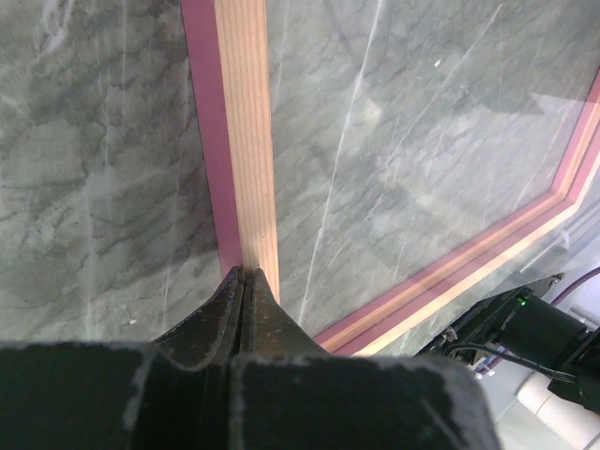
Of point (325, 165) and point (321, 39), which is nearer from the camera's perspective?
point (321, 39)

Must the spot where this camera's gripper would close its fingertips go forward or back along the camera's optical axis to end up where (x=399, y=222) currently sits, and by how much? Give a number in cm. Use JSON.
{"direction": "forward", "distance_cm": 8.9}

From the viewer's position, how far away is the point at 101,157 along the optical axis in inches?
4.48

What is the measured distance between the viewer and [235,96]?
11.1 centimetres

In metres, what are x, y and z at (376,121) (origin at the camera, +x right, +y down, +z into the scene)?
(0.034, -0.046, 0.184)

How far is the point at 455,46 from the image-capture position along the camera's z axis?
19.5cm

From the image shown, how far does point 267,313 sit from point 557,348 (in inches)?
15.64

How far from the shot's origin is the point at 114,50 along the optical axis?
0.340ft

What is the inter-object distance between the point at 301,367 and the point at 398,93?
173 millimetres

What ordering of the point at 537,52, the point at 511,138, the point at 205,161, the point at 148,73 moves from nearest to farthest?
the point at 148,73 → the point at 205,161 → the point at 537,52 → the point at 511,138

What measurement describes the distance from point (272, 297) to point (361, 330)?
0.529 ft

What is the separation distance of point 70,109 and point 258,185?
58 millimetres

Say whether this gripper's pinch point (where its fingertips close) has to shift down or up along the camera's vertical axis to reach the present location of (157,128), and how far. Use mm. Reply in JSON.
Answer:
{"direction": "up", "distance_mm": 48}

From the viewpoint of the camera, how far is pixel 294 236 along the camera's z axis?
18.5cm

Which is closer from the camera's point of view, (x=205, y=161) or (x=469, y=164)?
(x=205, y=161)

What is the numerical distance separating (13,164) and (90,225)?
2.8 centimetres

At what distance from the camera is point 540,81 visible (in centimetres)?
26.4

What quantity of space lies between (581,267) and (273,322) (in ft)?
2.085

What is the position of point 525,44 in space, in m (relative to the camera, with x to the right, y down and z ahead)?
(0.123, -0.099, 0.233)

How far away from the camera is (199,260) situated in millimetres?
155

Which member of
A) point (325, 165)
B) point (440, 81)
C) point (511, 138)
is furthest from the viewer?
point (511, 138)

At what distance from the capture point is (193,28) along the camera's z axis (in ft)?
0.362

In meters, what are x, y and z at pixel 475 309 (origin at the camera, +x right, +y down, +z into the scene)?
(0.166, 0.081, 0.399)

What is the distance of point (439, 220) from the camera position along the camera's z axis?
26.7cm

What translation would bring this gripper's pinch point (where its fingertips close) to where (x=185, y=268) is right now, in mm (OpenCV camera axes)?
(-25, -2, 5)

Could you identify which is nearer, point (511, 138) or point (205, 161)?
point (205, 161)

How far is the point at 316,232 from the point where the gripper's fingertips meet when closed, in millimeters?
55
